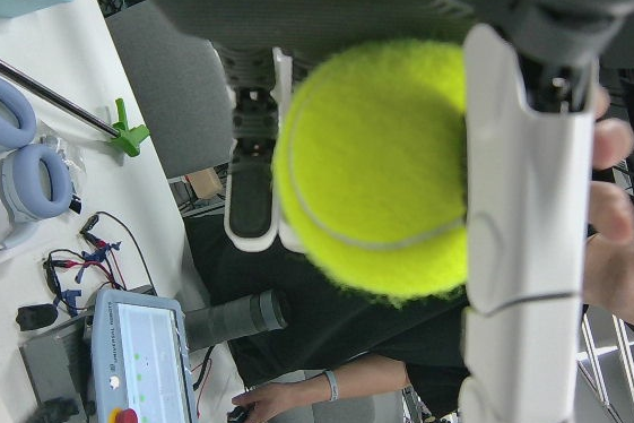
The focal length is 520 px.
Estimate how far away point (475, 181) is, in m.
0.086
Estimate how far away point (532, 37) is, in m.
0.068
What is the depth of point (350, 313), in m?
1.015
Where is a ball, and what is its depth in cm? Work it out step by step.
Location: (373, 170)
Endpoints: (369, 44), (369, 292)
Size in the image = 292 − 44 = 248 px
Physical size ≈ 5.5 cm
Distance from the camera = focal length × physical size / size in the image = 520 × 5.5 / 248 = 11.5 cm
